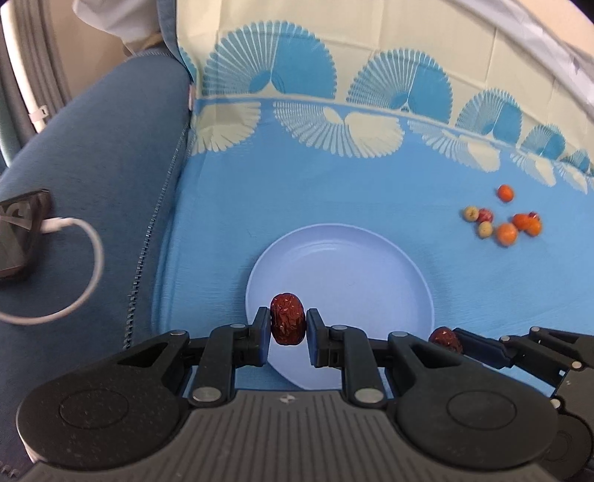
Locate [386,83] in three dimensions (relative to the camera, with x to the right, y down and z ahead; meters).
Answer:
(0.205, -0.350, 0.488)

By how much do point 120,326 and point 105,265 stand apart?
54 mm

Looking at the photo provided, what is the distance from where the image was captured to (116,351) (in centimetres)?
18.1

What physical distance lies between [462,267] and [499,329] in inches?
4.12

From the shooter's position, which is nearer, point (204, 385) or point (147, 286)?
point (204, 385)

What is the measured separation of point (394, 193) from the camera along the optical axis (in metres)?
0.409

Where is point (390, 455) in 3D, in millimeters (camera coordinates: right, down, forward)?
(19, 40, 39)

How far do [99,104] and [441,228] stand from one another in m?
0.511

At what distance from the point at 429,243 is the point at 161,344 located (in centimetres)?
36.5

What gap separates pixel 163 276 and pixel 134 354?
0.734 feet

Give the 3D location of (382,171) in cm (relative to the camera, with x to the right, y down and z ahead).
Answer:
(15.8, -13.0, 44.1)

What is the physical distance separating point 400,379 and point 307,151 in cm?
43.0

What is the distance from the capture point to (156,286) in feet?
0.894

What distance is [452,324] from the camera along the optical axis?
280mm

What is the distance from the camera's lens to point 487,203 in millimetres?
419

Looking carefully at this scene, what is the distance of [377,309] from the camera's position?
0.934 ft

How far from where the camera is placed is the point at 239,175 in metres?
0.407

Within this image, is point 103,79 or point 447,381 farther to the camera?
point 103,79

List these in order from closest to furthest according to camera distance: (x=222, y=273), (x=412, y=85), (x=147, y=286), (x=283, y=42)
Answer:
(x=147, y=286) → (x=222, y=273) → (x=283, y=42) → (x=412, y=85)

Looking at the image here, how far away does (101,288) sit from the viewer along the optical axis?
0.178 metres

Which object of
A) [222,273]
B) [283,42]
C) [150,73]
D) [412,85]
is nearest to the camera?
[222,273]

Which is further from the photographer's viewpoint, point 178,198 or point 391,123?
point 391,123

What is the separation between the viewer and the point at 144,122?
0.288 meters
